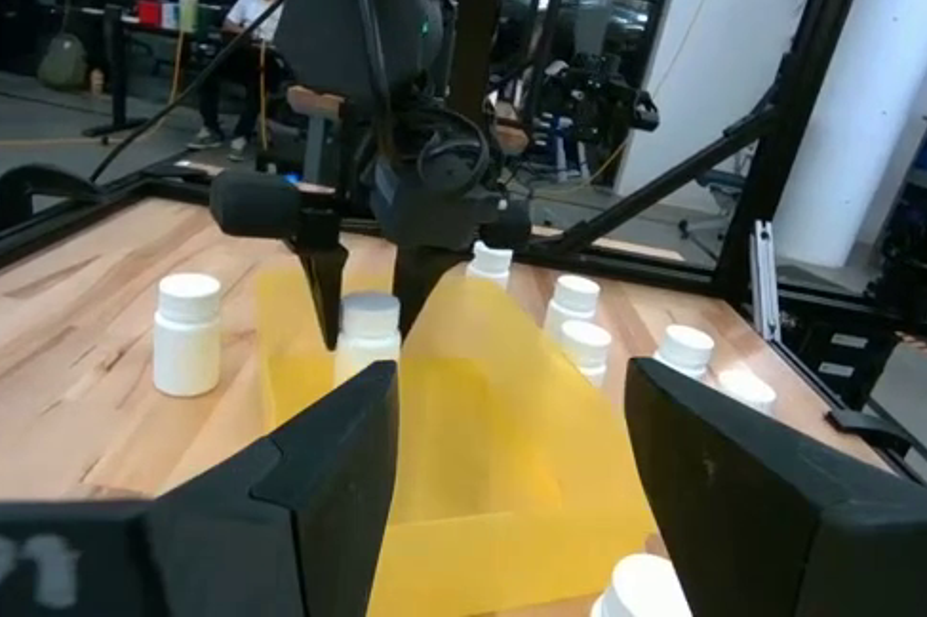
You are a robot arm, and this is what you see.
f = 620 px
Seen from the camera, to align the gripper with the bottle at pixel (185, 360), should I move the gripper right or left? Left
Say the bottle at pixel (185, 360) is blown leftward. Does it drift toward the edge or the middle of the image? The edge
